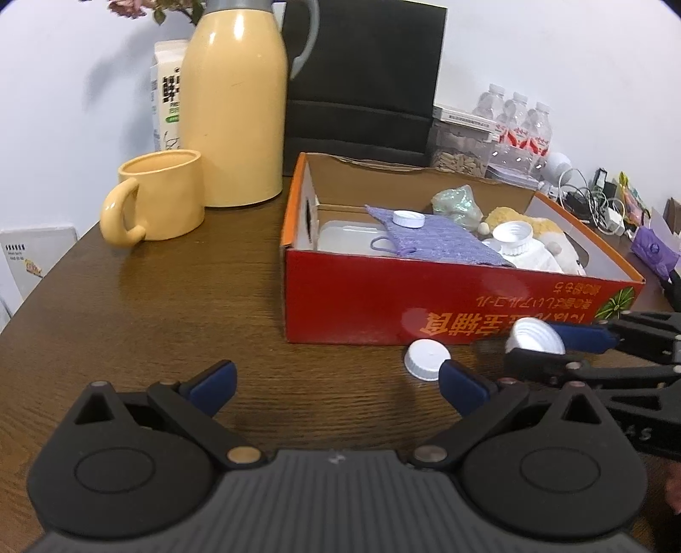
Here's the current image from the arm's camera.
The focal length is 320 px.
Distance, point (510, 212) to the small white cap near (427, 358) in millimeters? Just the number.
234
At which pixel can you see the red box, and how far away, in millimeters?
(426, 311), 189 mm
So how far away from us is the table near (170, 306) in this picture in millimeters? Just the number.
219
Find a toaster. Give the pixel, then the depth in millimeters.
no toaster in view
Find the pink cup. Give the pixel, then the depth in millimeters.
not in this picture
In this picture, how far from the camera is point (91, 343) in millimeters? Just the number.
176
